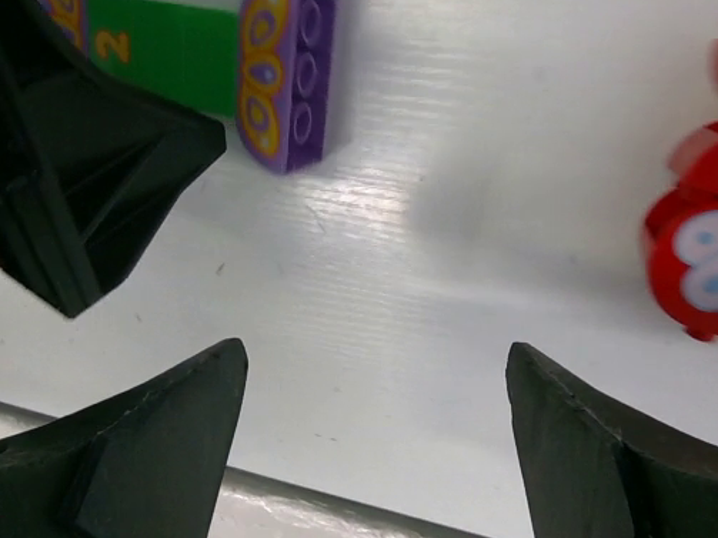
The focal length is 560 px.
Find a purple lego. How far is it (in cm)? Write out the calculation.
Location: (289, 7)
Opposite edges: (240, 63), (331, 70)
Size in pixels = √((331 - 240)² + (70 - 63)²) = 91 px
Physical size ≈ 2.9 cm
Distance = focal length · physical size / size in pixels = 560 · 2.9 / 91 = 17.8 cm
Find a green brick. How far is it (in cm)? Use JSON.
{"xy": [180, 47], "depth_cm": 17.9}
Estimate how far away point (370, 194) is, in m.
0.211
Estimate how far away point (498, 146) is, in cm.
19.1
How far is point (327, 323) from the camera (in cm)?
23.7
